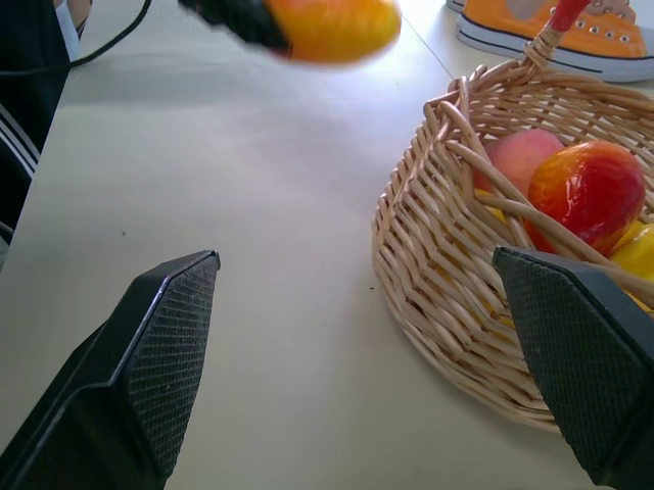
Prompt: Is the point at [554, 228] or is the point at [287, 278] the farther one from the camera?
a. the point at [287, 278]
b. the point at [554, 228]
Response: a. the point at [287, 278]

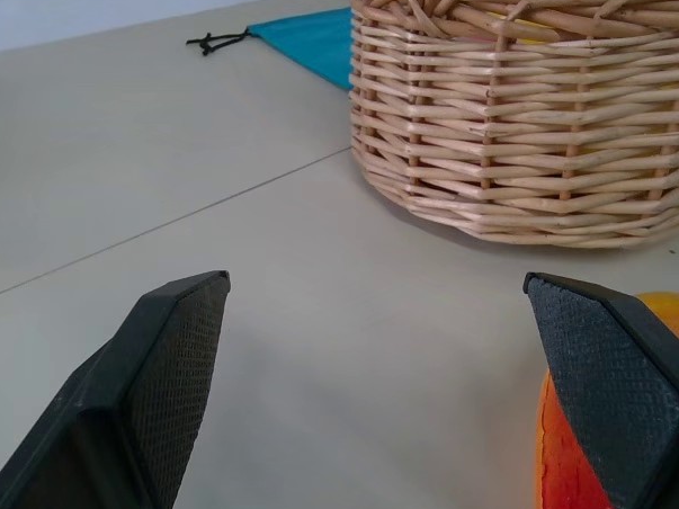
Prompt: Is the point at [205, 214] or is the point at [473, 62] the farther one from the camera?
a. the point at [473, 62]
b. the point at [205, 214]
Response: b. the point at [205, 214]

